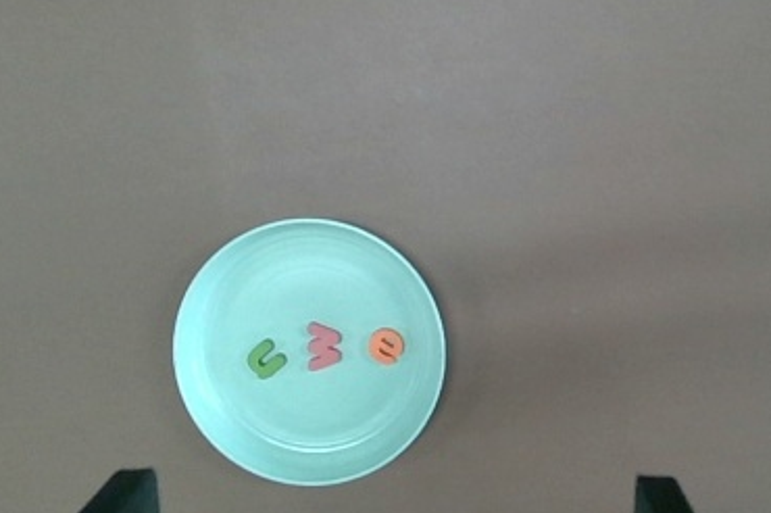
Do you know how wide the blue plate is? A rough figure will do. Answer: 0.20 metres
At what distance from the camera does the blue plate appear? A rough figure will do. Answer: 0.61 metres
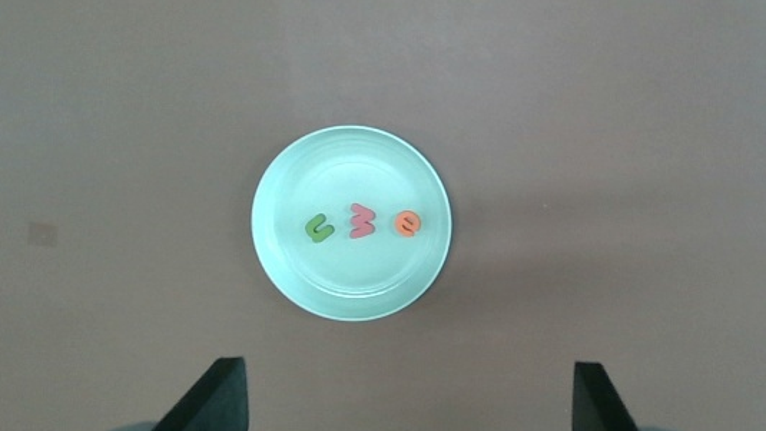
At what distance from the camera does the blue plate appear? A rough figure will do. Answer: 0.57 metres
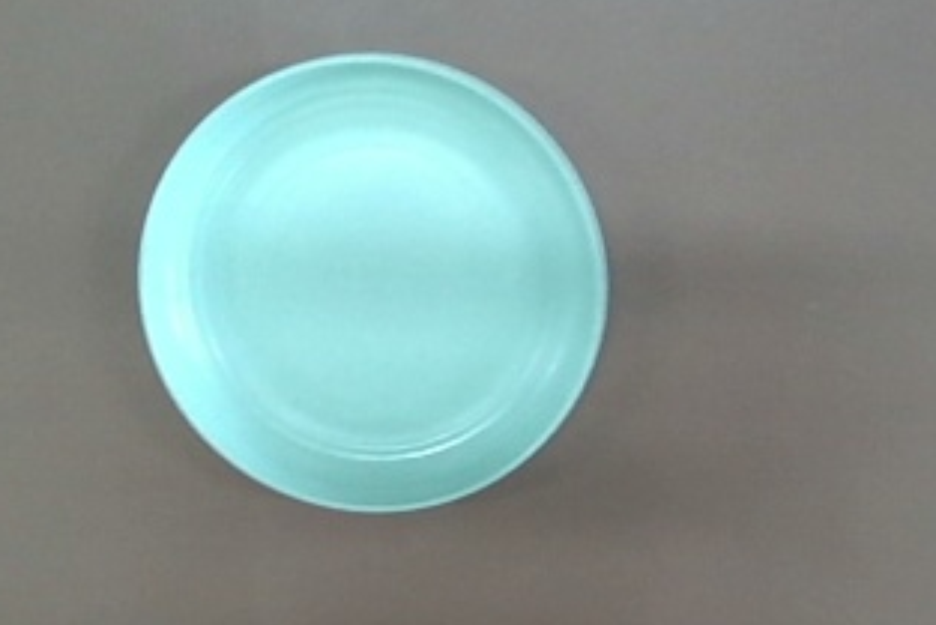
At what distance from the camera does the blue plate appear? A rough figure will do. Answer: 0.51 metres
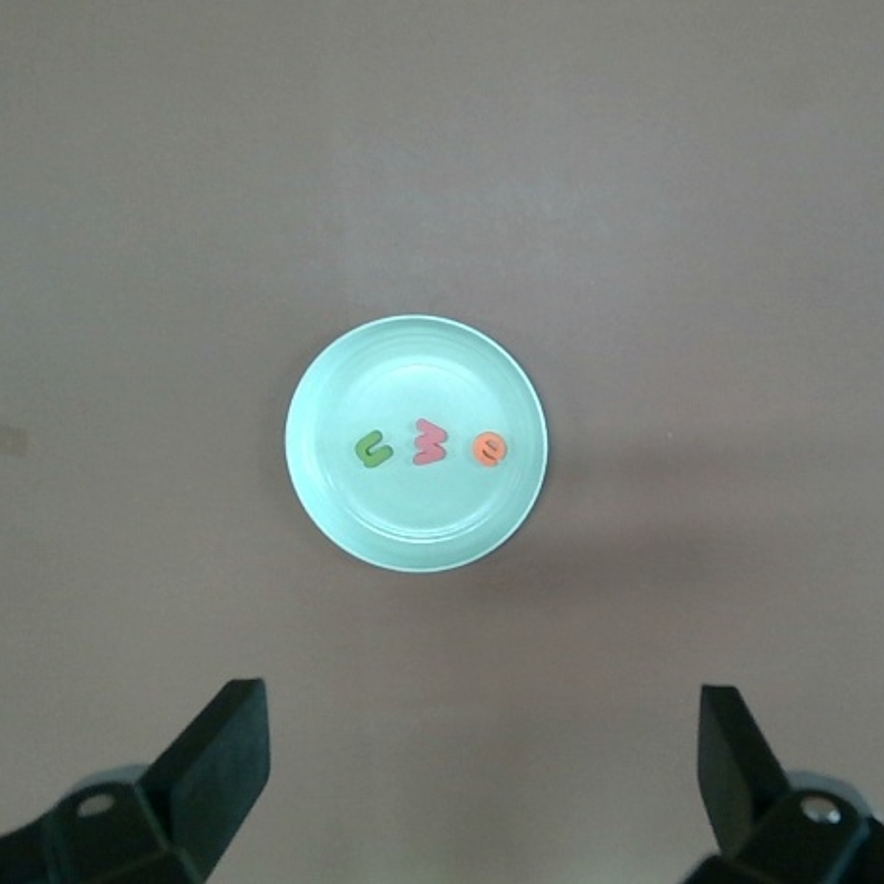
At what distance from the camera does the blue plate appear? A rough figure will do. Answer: 0.57 metres
